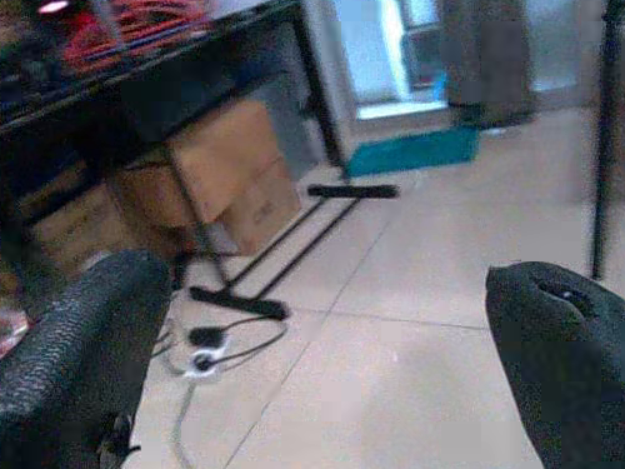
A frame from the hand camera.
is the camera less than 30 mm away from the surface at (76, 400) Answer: No.
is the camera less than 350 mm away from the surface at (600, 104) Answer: No.
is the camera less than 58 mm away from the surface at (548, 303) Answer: No.
